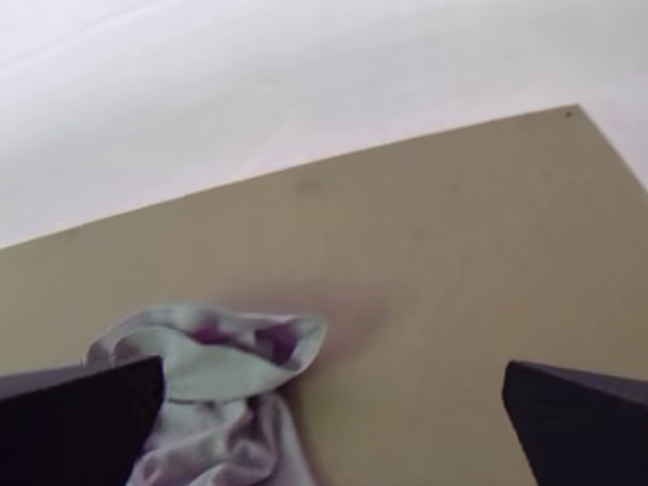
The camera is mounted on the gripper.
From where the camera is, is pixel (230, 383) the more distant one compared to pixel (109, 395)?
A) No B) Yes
B
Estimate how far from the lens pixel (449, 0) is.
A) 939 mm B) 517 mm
B
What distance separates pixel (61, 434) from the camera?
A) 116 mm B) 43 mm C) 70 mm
C
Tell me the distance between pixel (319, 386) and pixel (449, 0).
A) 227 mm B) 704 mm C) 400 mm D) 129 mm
C
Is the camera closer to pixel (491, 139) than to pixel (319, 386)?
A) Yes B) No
B
